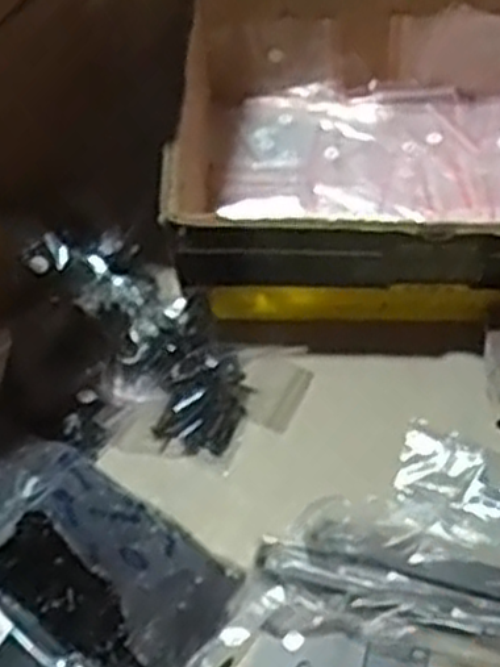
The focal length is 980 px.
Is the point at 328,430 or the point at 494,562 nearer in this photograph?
the point at 494,562

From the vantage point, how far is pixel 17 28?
2.097 feet

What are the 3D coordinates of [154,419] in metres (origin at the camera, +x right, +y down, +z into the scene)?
(-0.056, 0.052, 0.594)

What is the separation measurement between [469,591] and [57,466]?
0.756ft

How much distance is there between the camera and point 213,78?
2.352ft

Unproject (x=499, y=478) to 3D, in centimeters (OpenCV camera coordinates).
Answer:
(14.8, 8.6, 56.9)

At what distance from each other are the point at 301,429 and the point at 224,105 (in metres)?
0.260

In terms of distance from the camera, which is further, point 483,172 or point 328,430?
point 483,172

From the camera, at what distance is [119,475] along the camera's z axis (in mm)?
581

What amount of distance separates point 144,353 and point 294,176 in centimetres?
17.7

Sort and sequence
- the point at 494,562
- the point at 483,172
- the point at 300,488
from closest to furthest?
the point at 494,562 → the point at 300,488 → the point at 483,172

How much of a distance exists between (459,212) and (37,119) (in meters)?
0.281

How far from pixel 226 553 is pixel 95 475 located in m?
0.088

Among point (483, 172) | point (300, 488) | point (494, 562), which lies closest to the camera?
point (494, 562)

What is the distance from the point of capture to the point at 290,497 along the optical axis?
1.885 feet

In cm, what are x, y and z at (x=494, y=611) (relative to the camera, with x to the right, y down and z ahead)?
(12.8, 14.6, 50.0)

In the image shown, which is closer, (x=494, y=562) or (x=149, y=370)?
(x=494, y=562)

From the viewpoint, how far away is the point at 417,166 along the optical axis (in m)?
0.674

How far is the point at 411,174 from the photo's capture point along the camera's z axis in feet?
2.203

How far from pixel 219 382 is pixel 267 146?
0.662 ft

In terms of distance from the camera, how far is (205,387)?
592 millimetres

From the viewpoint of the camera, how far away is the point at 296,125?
713mm

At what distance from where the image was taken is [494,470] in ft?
1.868
